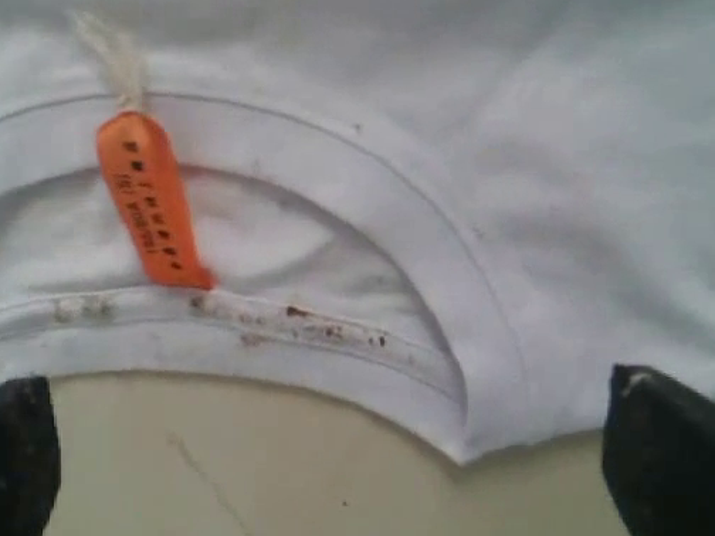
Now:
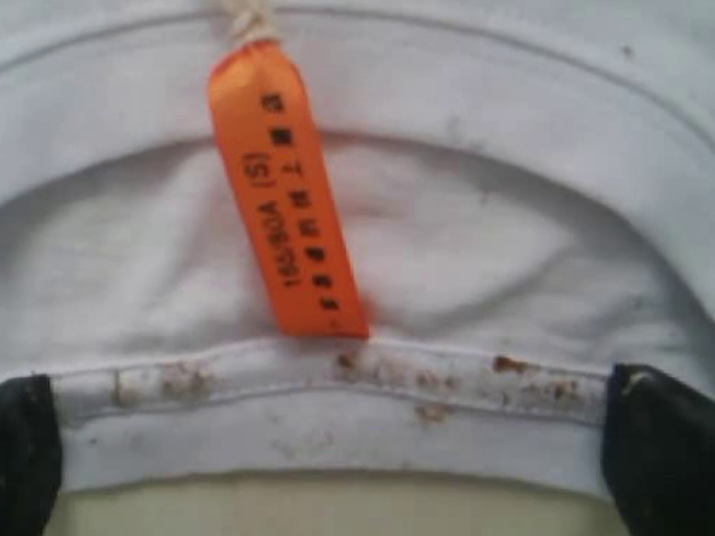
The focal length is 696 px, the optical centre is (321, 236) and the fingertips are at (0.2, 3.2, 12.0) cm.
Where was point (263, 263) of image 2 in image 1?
[134, 238]
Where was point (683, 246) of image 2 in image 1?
[394, 246]
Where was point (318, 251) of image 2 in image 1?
[165, 233]
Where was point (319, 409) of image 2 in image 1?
[182, 333]
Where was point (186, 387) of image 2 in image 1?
[98, 310]
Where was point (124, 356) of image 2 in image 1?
[61, 292]
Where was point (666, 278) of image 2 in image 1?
[393, 266]
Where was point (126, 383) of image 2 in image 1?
[63, 307]
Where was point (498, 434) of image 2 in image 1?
[294, 357]
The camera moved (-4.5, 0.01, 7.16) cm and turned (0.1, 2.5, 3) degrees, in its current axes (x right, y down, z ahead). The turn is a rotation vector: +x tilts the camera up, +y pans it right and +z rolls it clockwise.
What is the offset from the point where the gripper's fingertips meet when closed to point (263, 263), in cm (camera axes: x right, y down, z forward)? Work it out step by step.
In image 1: (134, 238)
Lens distortion: small
Without the rotation = (134, 238) rotated by (-0.1, -2.5, -3) degrees = (101, 250)
Disparity in x = 101 - 263 = -162 px
Pixels from centre = 101 - 321 = -220 px
Depth = (focal length · move right - pixels from centre · move ahead) / disparity = (696 · (-4.5) - (-220) · 7.16) / (-162) = (-3132 - (-1575.2)) / (-162) = -1556.8 / (-162) = 9.6 cm
Right of the camera = (x - centre x) · depth / focal length = (263 - 321) · 9.6 / 696 = -0.8 cm
Down from the camera = (y - centre y) · depth / focal length = (263 - 236) · 9.6 / 696 = 0.4 cm
From the fingertips = (right, down, depth) - fingertips = (-0.8, 0.4, 9.6) - (0.2, 3.2, 12.0) = (-1.0, -2.8, -2.4) cm
Is that point where the fingertips would close? no
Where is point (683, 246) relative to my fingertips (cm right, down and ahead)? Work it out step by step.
In image 1: (394, 246)
Lens distortion: small
Without the rotation = (394, 246) rotated by (-0.1, -2.5, -3) degrees = (364, 244)
Disparity in x = 364 - 683 = -319 px
Pixels from centre = 364 - 321 = 43 px
Depth = (focal length · move right - pixels from centre · move ahead) / disparity = (696 · (-4.5) - 43 · 7.16) / (-319) = (-3132 - 307.88) / (-319) = -3439.88 / (-319) = 10.8 cm
Right of the camera = (x - centre x) · depth / focal length = (683 - 321) · 10.8 / 696 = 5.6 cm
Down from the camera = (y - centre y) · depth / focal length = (246 - 236) · 10.8 / 696 = 0.2 cm
From the fingertips = (right, down, depth) - fingertips = (5.6, 0.2, 10.8) - (0.2, 3.2, 12.0) = (5.4, -3.0, -1.2) cm
Is that point where the fingertips would close? no
